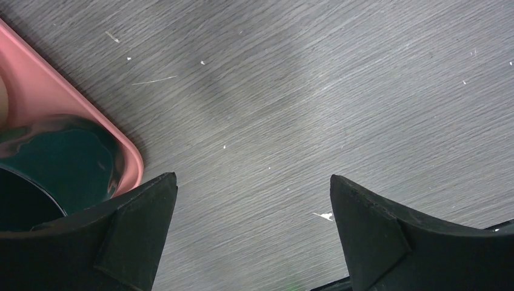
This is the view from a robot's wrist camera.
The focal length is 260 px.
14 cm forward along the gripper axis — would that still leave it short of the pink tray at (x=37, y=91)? no
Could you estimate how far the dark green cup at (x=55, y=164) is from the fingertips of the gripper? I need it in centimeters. 12.2 cm
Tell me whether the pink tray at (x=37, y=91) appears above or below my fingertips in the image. above
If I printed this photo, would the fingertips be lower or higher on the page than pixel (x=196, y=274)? higher
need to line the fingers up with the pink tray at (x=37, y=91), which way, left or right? left
